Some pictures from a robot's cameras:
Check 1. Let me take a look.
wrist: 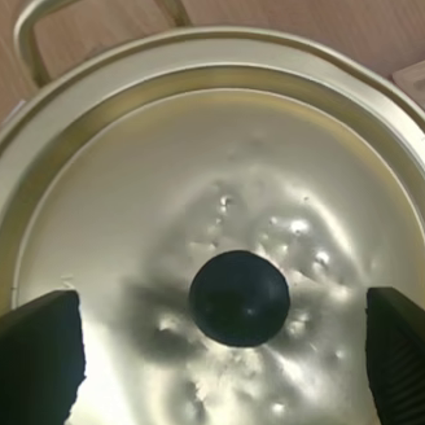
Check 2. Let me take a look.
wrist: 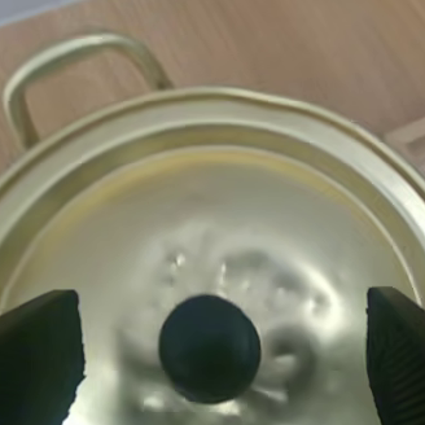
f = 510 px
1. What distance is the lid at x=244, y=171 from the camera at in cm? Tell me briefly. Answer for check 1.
16.3 centimetres from the camera.
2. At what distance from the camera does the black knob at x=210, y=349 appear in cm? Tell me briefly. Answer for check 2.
Approximately 12.3 centimetres.
